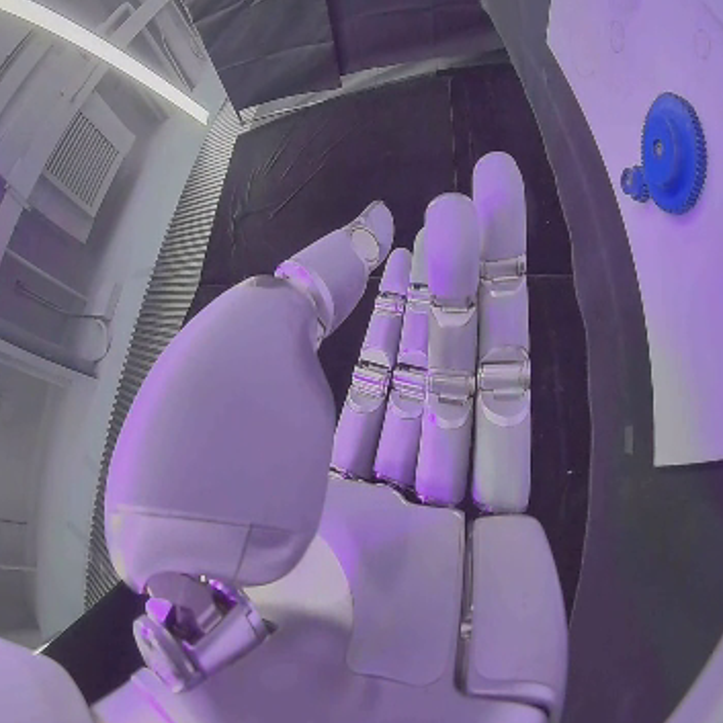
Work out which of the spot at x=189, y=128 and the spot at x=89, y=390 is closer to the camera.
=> The spot at x=89, y=390
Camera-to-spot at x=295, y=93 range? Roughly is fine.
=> 112 centimetres
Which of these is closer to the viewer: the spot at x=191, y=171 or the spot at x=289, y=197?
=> The spot at x=289, y=197
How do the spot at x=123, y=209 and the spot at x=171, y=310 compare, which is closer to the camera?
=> The spot at x=171, y=310
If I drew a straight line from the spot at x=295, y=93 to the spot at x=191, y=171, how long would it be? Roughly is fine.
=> 81 centimetres
